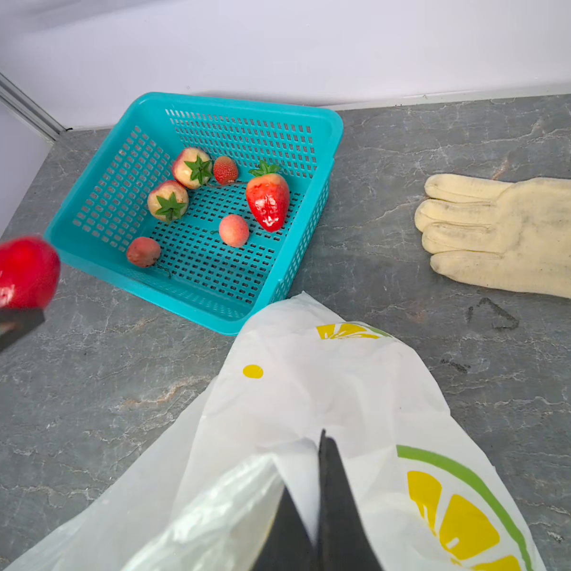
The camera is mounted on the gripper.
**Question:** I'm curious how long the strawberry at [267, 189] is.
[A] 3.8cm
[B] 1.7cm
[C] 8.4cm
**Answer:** [C] 8.4cm

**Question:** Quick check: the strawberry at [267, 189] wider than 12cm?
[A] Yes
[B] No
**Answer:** [B] No

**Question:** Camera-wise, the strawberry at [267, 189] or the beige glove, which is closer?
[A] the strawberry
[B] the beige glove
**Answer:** [B] the beige glove

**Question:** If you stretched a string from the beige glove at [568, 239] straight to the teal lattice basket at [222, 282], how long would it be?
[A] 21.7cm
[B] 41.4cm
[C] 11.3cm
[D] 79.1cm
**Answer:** [B] 41.4cm

